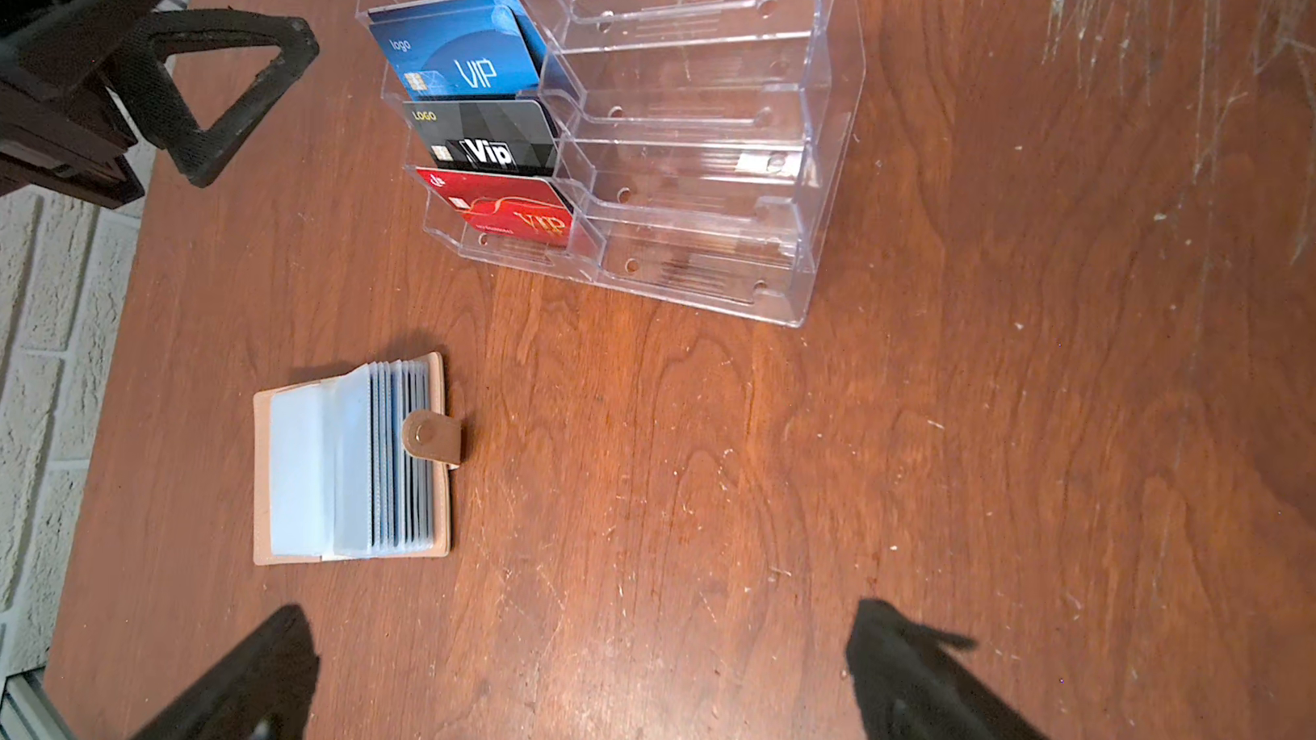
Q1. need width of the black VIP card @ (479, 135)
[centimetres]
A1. approximately 3.3 cm

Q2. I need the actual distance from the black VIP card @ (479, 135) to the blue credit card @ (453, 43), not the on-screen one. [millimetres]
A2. approximately 36 mm

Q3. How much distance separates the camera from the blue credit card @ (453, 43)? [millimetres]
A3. approximately 222 mm

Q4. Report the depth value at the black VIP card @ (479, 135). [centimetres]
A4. approximately 24.5 cm

